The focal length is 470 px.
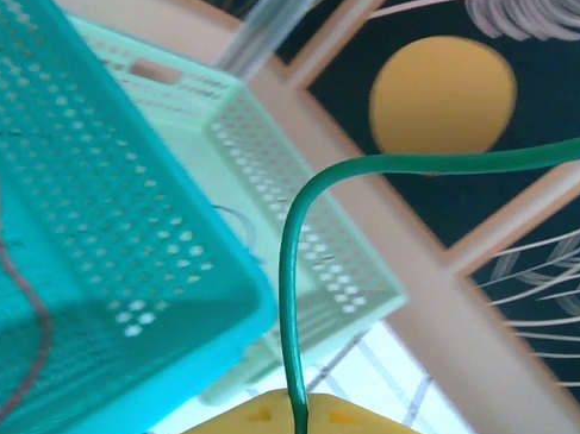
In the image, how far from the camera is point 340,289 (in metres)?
0.523

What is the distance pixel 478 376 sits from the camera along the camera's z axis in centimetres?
62.3

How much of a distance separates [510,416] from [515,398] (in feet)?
0.088

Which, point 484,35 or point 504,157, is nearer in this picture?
point 504,157

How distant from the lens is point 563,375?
1.896 feet

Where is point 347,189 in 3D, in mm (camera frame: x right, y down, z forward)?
(82, -39, 682)

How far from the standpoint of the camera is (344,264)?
52.1 centimetres

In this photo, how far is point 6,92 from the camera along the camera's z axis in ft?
1.068

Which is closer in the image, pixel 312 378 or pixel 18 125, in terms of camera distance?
pixel 18 125

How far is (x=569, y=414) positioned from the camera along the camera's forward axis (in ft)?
1.895

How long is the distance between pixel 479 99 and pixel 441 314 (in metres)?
0.287

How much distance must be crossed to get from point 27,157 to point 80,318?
116 mm

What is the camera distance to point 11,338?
0.838 feet

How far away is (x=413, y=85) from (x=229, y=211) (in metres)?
0.307

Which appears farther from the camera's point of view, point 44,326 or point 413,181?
point 413,181

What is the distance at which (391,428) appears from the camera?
0.073 metres

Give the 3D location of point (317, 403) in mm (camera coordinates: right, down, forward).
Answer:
(5, 34, 83)

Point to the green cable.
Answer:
(288, 315)
